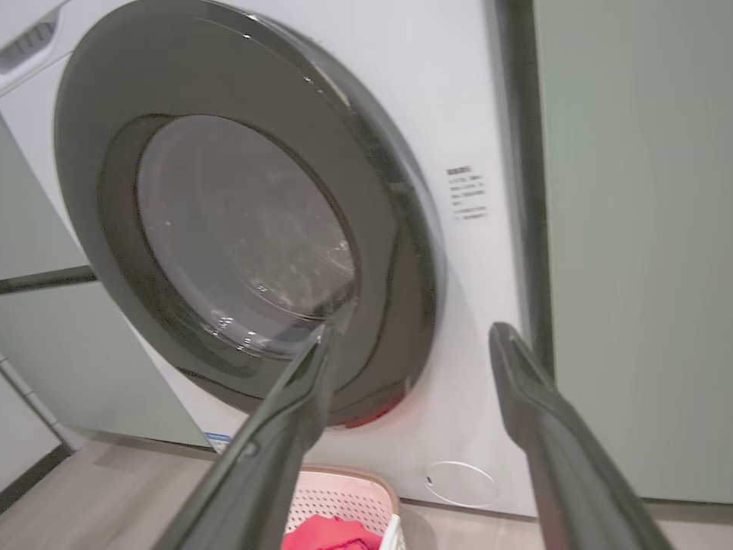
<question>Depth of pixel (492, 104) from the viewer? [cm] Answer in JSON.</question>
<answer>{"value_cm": 29.6}</answer>
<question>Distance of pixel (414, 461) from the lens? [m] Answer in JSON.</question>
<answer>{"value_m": 0.533}</answer>
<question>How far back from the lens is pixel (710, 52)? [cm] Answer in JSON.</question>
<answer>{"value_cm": 23.6}</answer>
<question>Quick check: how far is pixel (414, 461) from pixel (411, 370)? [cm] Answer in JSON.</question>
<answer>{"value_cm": 23.0}</answer>
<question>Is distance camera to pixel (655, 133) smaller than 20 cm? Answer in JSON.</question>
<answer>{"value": false}</answer>
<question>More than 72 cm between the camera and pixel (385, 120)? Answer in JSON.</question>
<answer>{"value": false}</answer>
